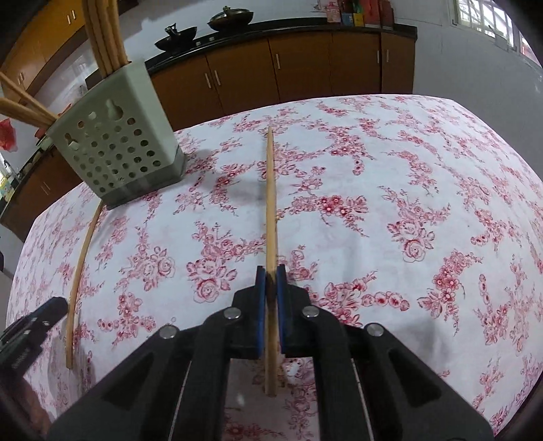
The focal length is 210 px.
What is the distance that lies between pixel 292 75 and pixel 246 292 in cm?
139.4

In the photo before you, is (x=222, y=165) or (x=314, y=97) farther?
(x=314, y=97)

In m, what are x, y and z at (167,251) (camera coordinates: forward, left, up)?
(0.159, 0.087, -0.025)

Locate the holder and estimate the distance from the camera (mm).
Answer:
(118, 152), 169 mm

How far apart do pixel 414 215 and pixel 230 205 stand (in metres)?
0.156

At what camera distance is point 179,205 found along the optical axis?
0.629ft

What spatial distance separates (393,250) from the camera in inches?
4.96

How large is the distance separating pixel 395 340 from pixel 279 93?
142.8 centimetres

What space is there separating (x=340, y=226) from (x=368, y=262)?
0.112ft

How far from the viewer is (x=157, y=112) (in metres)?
0.175

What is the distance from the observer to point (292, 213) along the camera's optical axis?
0.532 ft

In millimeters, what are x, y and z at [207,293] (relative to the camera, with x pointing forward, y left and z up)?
(132, 43, -49)

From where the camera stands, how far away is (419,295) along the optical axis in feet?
0.336

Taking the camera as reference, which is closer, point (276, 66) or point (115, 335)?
point (115, 335)

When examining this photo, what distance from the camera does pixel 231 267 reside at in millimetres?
142

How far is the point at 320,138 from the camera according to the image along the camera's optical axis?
0.734 feet

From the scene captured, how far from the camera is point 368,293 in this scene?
0.370 ft

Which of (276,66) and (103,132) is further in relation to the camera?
(276,66)
